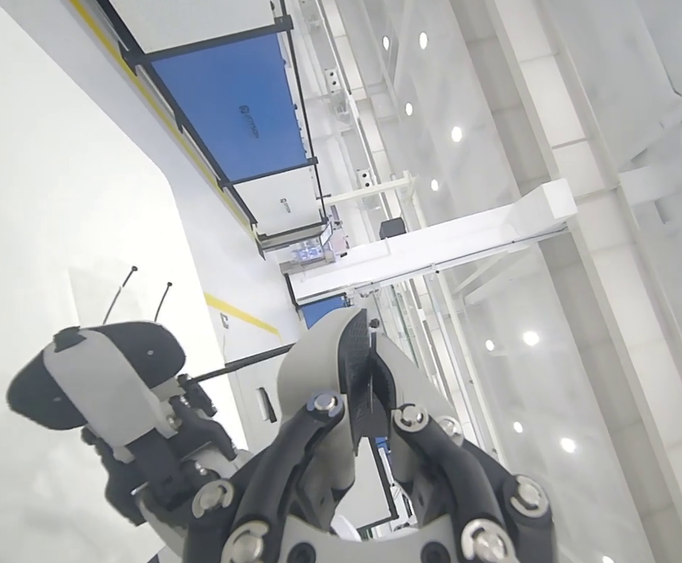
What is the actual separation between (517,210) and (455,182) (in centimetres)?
118.7

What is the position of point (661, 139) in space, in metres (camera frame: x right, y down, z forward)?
(2.772, -1.204, 2.662)

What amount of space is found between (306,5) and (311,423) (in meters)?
5.96

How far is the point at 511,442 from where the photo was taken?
4102 mm

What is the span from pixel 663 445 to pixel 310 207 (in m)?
3.80

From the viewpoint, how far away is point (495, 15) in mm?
3602

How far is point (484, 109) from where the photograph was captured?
12.457 ft

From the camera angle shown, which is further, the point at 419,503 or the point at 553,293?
the point at 553,293

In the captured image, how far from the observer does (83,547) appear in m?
0.23

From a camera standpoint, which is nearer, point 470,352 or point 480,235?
point 480,235

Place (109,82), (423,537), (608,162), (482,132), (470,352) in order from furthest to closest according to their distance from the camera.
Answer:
1. (470,352)
2. (482,132)
3. (608,162)
4. (109,82)
5. (423,537)

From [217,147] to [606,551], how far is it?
5523mm

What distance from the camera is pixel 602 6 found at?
3.00 m

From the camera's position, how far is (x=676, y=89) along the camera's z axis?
8.274 ft

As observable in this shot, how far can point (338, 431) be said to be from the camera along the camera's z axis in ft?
0.28

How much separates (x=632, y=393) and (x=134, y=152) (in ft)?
12.83

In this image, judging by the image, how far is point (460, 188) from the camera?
427.3cm

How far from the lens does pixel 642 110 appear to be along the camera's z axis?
2.78 metres

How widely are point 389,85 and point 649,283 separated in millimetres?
4291

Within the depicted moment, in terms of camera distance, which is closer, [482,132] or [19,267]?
[19,267]

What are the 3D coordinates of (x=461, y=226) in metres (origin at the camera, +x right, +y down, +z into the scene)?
(1.380, -0.587, 3.529)

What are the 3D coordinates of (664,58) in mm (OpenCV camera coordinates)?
(2626, -1775, 2584)

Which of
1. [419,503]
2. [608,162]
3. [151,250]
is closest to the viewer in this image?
[419,503]
